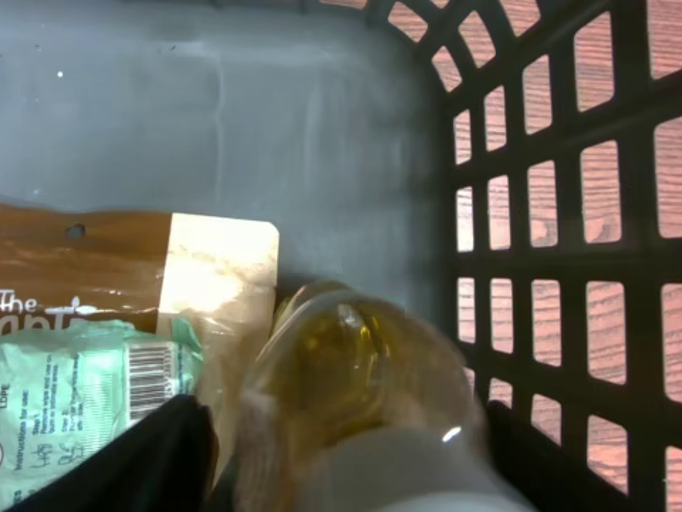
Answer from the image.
> How far from the camera would you say the spot at (x=664, y=66) is, in mm? Leave out the unit.
105
> How far away from the viewer does the spot at (x=159, y=187) sit, in mm? Leave out the unit.
192
> Need depth of the spot at (x=532, y=464) from the camera. Use mm. Leave out the unit.
69
> What's the distance to the spot at (x=505, y=386) from the camera position, in mm? Leave out the unit.
165
> Which is more close to camera, the spot at (x=681, y=120) or the spot at (x=249, y=296)?
spot at (x=681, y=120)
> Depth estimate for the spot at (x=468, y=286), please. Use mm. Leave out the unit.
189
